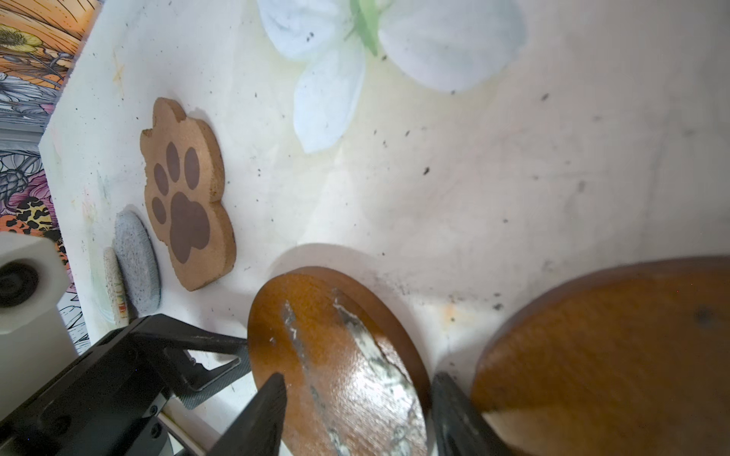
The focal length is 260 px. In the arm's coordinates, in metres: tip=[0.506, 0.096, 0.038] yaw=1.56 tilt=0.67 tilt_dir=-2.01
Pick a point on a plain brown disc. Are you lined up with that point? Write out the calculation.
Plain brown disc: pixel (328, 336)
Going straight down, the gripper lands at: (363, 378)
Gap right in the image ≈ -0.018 m
Gap up in the image ≈ 0.011 m
Image right, in the arm's axes = (cos(yaw), sin(yaw)) = (cos(1.56), sin(1.56)) = (0.011, 1.000)
Image up, in the arm's axes = (-sin(yaw), cos(yaw)) = (-1.000, 0.011)
Move = gap right · image right + gap up · image up = -0.018 · (0.011, 1.000) + 0.011 · (-1.000, 0.011) = (-0.011, -0.018) m
New position = tip + move = (0.506, 0.096) + (-0.011, -0.018) = (0.495, 0.078) m
Length of the move = √((-0.011)² + (-0.018)²) = 0.021 m
Lined up (within 0.02 m)? 0.021 ≥ 0.02, so no
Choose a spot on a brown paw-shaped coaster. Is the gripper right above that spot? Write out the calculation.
Brown paw-shaped coaster: pixel (183, 170)
Going straight down, the gripper lands at: (363, 378)
Gap right in the image ≈ -0.149 m
Gap up in the image ≈ 0.077 m
Image right, in the arm's axes = (cos(yaw), sin(yaw)) = (cos(1.56), sin(1.56)) = (0.011, 1.000)
Image up, in the arm's axes = (-sin(yaw), cos(yaw)) = (-1.000, 0.011)
Move = gap right · image right + gap up · image up = -0.149 · (0.011, 1.000) + 0.077 · (-1.000, 0.011) = (-0.079, -0.148) m
New position = tip + move = (0.506, 0.096) + (-0.079, -0.148) = (0.427, -0.052) m
Length of the move = √((-0.079)² + (-0.148)²) = 0.168 m
Lined up (within 0.02 m)? 0.168 ≥ 0.02, so no
